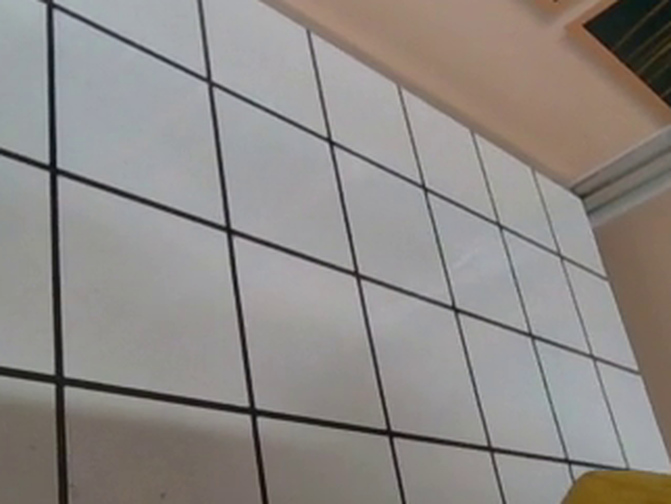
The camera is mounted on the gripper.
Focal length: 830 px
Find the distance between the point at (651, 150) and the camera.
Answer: The point at (651, 150) sits about 870 mm away.
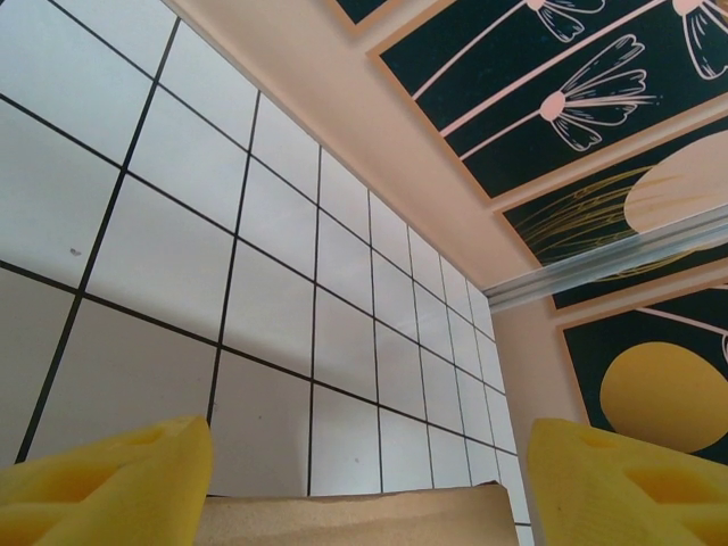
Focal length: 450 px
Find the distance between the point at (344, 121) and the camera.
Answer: The point at (344, 121) sits about 573 mm away.
